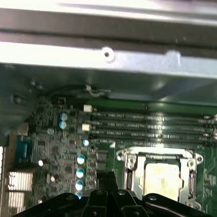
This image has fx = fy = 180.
- Depth reading at the surface at 158,200?
Options: 73 millimetres | 105 millimetres
- 105 millimetres
- The cpu at 162,179 is how far from the camera?
Options: 293 millimetres | 204 millimetres
- 204 millimetres
- What's the spatial distance between the surface at 186,104 and the cpu at 162,179?
Options: 89 millimetres | 27 millimetres | 162 millimetres | 49 millimetres
- 89 millimetres
- For the green motherboard at 56,149 and the surface at 134,89, how much farther from the camera is the first?
Options: 13 millimetres | 64 millimetres | 138 millimetres | 29 millimetres
- 29 millimetres
